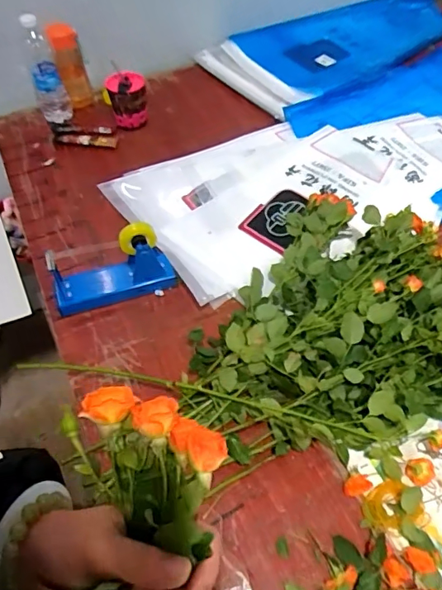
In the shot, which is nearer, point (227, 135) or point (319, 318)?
point (319, 318)

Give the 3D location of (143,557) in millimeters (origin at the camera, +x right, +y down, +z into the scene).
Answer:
(-44, 149, 282)

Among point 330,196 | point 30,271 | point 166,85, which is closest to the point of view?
point 330,196

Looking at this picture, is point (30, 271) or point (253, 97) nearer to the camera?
point (253, 97)

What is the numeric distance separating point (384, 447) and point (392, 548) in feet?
0.42

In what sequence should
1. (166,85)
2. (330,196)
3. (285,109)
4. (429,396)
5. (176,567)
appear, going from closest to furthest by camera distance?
(176,567), (429,396), (330,196), (285,109), (166,85)

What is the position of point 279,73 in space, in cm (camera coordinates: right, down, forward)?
(15.2, -57.3, 127.2)

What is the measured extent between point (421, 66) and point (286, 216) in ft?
2.14

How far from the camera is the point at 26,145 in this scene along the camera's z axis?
3.646 feet

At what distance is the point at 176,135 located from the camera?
121.5 cm

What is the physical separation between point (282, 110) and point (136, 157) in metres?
0.34

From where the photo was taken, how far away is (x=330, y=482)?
678 millimetres

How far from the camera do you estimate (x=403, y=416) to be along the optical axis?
682mm

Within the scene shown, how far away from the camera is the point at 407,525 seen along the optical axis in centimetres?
63.8

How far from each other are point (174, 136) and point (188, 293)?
1.748 ft

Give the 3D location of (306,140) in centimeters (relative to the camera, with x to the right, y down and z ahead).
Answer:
(17.7, -32.1, 102.7)

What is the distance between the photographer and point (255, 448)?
0.69m

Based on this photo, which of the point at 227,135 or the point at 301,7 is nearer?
the point at 227,135

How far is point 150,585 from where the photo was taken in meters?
0.28

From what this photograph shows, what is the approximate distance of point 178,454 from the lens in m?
0.30

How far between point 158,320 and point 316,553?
0.42m

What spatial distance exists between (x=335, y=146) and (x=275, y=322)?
46.7 cm

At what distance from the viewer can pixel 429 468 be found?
2.191 ft
